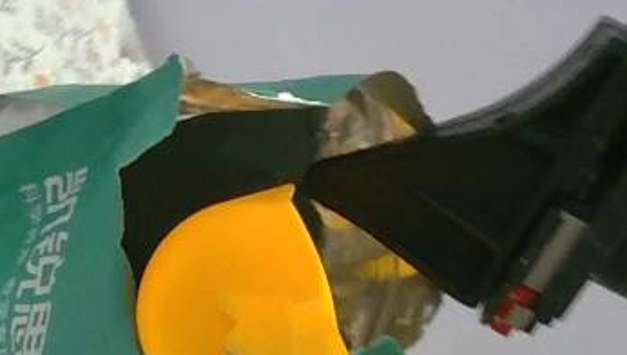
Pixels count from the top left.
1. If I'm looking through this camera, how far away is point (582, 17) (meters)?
about 0.815 metres
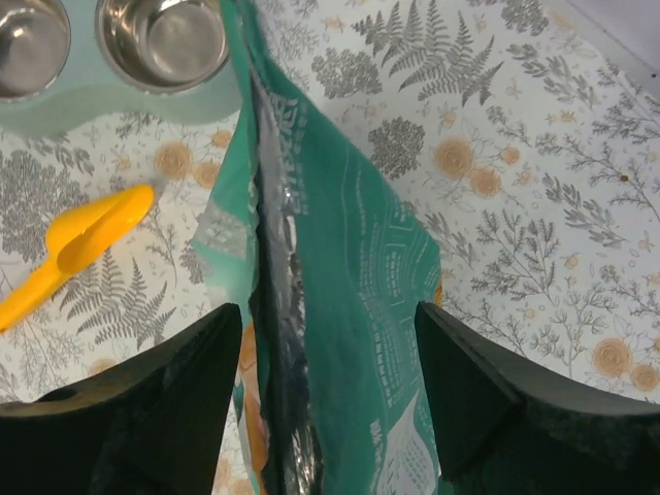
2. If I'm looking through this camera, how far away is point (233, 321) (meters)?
about 0.132 metres
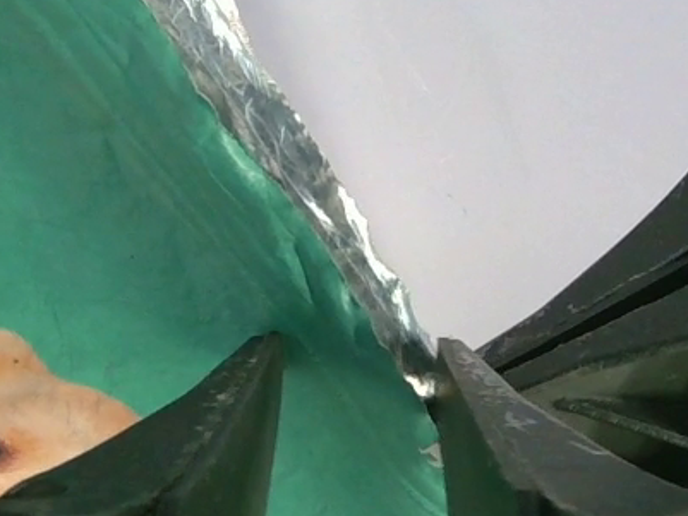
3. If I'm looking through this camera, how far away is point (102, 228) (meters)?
about 0.138 metres
